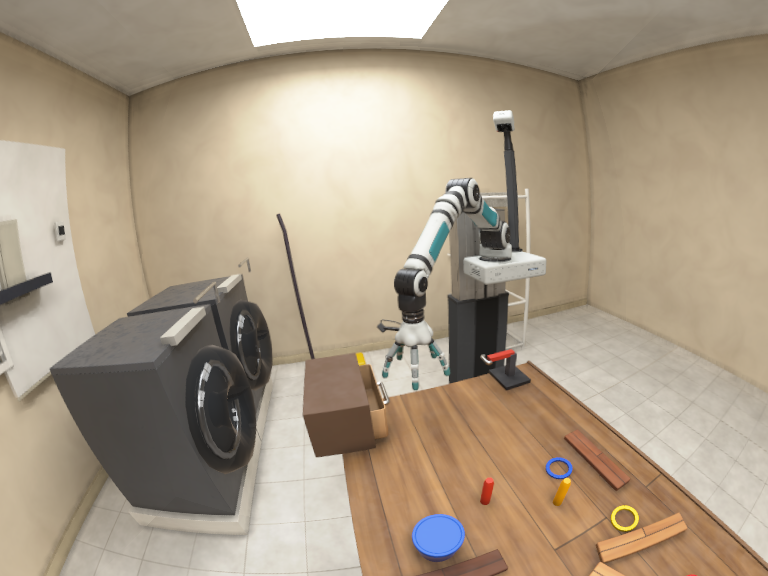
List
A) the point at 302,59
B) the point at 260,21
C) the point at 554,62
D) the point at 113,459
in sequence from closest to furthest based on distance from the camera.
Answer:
the point at 113,459 → the point at 260,21 → the point at 302,59 → the point at 554,62

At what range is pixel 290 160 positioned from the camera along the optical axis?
240.1cm

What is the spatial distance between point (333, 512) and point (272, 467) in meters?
0.518

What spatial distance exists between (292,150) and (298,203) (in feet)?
1.548

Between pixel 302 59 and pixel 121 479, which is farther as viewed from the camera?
pixel 302 59

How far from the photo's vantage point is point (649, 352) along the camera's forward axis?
211.6cm

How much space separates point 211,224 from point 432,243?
2.331 metres

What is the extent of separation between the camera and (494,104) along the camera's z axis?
2597 mm

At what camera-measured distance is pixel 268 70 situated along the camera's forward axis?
83.82 inches

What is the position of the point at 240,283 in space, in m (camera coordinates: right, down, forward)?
(-1.043, -0.033, 2.078)

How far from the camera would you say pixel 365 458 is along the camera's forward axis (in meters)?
0.694

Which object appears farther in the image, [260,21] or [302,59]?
[302,59]

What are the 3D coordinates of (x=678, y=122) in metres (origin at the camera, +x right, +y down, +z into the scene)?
(2.733, -1.536, 1.616)

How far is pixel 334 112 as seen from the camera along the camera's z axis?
7.747 feet

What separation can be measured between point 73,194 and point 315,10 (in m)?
2.146

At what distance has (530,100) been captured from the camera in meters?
2.648

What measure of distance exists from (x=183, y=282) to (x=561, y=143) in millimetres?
4217

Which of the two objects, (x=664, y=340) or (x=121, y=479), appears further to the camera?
(x=664, y=340)

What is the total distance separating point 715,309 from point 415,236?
9.899 ft

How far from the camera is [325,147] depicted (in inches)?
95.73

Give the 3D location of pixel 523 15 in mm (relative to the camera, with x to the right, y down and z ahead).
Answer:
(1086, -2122, 1557)

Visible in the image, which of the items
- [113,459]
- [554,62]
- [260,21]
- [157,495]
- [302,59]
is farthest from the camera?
[554,62]

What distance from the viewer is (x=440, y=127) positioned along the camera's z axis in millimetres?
2570
